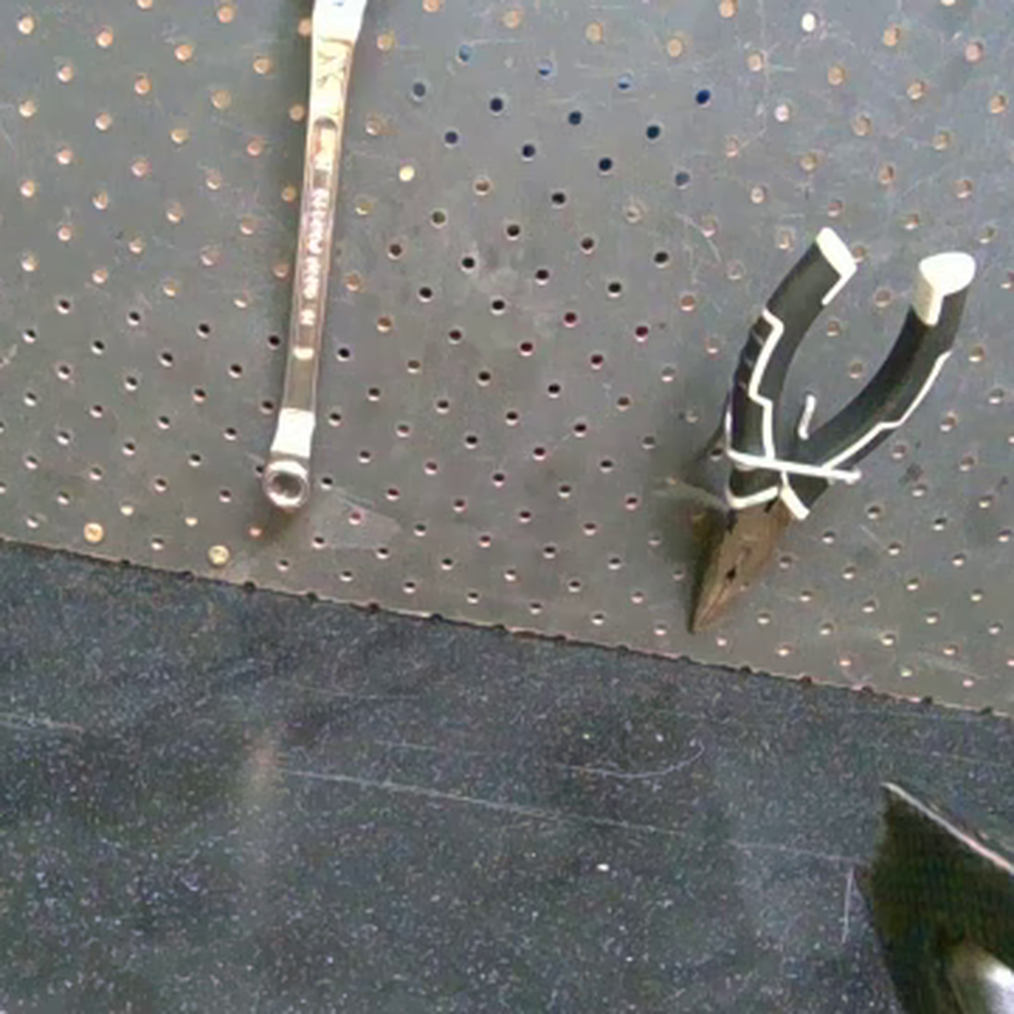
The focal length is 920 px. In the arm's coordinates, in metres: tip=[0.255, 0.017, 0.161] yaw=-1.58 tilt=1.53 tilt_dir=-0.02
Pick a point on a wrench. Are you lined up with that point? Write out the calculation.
Wrench: at (311, 268)
Where the gripper would land, going straight down: below the image
Error right in the image: about -0.046 m
Error up in the image: about 0.244 m
Image right, in the arm's axes = (cos(yaw), sin(yaw)) = (cos(-1.58), sin(-1.58)) = (-0.009, -1.000)
Image up, in the arm's axes = (-sin(yaw), cos(yaw)) = (1.000, -0.009)
Move = error right * image right + error up * image up = -0.046 * (-0.009, -1.000) + 0.244 * (1.000, -0.009) = (0.244, 0.044) m
New position = tip + move = (0.255, 0.017) + (0.244, 0.044) = (0.499, 0.061) m
Distance to move = sqrt(0.244^2 + 0.044^2) = 0.248 m
Lined up (within 0.02 m)? 0.248 >= 0.02, so no
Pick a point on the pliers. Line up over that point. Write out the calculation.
Pliers: at (899, 378)
Where the gripper would land, going straight down: below the image
Error right in the image: about 0.141 m
Error up in the image: about 0.205 m
Image right, in the arm's axes = (cos(yaw), sin(yaw)) = (cos(-1.58), sin(-1.58)) = (-0.009, -1.000)
Image up, in the arm's axes = (-sin(yaw), cos(yaw)) = (1.000, -0.009)
Move = error right * image right + error up * image up = 0.141 * (-0.009, -1.000) + 0.205 * (1.000, -0.009) = (0.204, -0.143) m
New position = tip + move = (0.255, 0.017) + (0.204, -0.143) = (0.459, -0.126) m
Distance to move = sqrt(0.204^2 + (-0.143)^2) = 0.249 m
Lined up before the move (within 0.02 m)? 0.249 >= 0.02, so no
